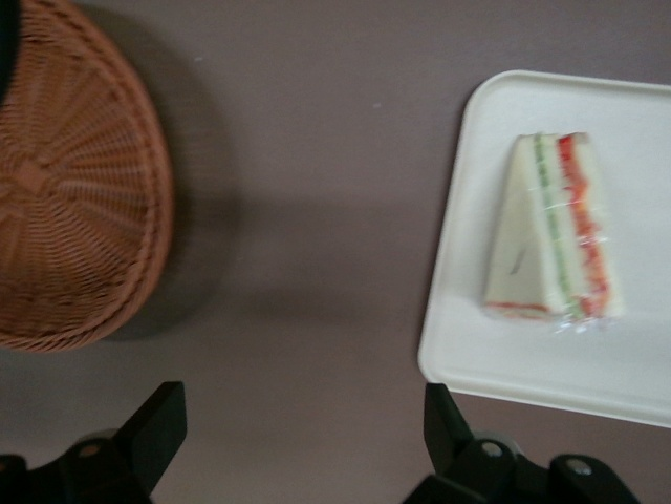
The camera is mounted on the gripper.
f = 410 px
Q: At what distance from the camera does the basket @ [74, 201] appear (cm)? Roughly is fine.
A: That's 35 centimeters.
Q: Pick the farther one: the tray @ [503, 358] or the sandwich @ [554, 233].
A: The tray lies farther out.
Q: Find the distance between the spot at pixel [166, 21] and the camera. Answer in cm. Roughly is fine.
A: 32 centimeters or so.
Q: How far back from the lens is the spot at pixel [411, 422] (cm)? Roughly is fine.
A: Maybe 39 centimeters.
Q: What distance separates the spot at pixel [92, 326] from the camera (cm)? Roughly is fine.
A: Looks like 33 centimeters.
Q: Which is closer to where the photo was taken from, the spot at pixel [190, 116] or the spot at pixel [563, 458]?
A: The spot at pixel [563, 458] is the nearer one.
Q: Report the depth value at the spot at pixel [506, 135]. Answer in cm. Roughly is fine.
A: About 31 centimeters from the camera.
